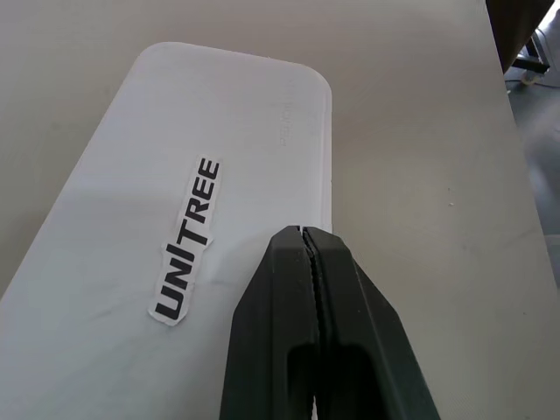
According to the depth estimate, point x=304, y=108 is 13.8 centimetres from the camera.
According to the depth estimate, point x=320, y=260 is 7.4 centimetres from the camera.
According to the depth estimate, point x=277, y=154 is 12.6 centimetres from the camera.
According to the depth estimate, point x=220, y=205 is 11.2 centimetres from the camera.
